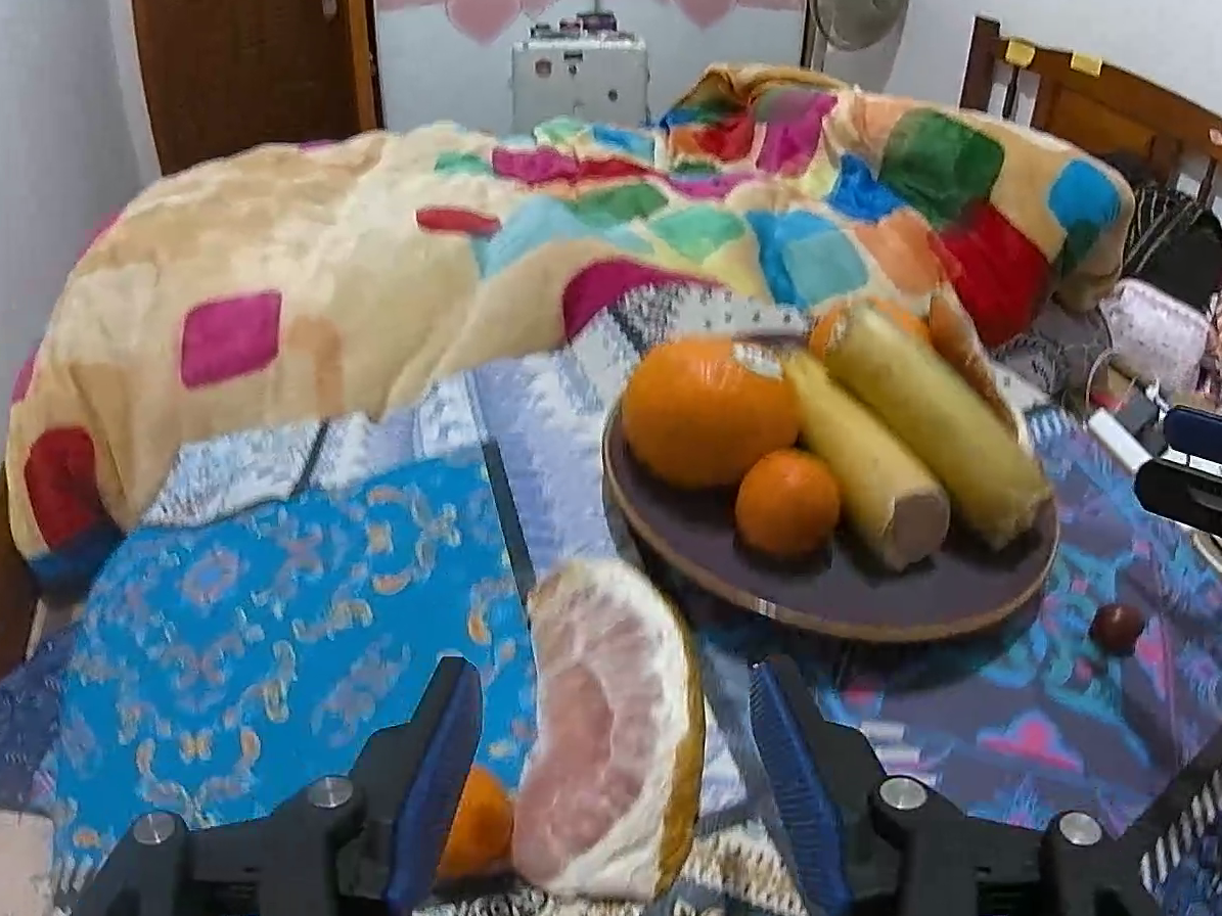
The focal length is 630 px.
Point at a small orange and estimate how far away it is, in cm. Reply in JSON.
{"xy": [789, 501], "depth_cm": 20.1}
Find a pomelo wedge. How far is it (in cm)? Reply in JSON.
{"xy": [607, 796], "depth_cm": 15.3}
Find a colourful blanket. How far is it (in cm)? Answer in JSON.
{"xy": [323, 279], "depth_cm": 44.1}
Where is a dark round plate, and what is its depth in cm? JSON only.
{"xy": [965, 588], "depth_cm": 20.2}
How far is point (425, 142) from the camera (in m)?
0.749
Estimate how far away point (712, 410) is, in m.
0.211
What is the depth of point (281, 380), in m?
0.400
